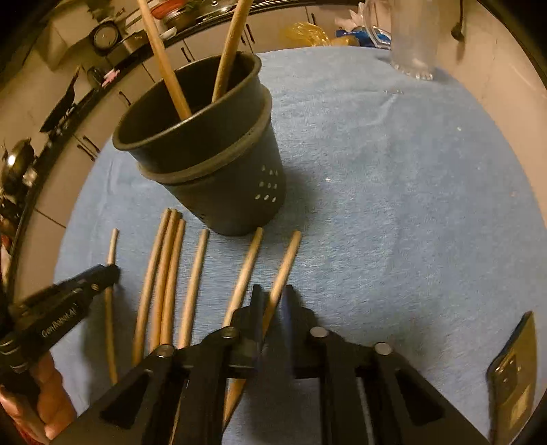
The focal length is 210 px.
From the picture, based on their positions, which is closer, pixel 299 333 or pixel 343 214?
pixel 299 333

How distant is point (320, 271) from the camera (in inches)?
5.01

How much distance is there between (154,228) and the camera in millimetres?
174

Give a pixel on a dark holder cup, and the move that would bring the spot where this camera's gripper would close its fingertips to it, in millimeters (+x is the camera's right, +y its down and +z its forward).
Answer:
[219,164], offset (-22, -66, -47)

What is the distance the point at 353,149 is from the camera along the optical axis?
0.516ft

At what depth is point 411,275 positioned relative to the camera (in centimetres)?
11.1

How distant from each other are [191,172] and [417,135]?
0.663 feet

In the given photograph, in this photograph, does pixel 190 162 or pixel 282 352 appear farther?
pixel 282 352

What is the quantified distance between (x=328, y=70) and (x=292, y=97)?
94 mm

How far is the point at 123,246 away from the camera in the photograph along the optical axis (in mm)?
177

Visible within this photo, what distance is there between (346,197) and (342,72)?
0.717ft

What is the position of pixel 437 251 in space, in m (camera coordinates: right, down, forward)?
(0.115, 0.010, 0.110)

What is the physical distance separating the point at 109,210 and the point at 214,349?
0.245 metres

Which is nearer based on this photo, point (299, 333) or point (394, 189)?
point (299, 333)

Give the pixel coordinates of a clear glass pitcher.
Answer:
(414, 38)

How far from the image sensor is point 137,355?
12.6cm

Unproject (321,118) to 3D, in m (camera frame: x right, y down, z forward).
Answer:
(0.051, -0.117, 0.180)

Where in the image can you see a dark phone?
(513,377)

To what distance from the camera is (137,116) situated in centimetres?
8.8

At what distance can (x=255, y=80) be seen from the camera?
6.7cm
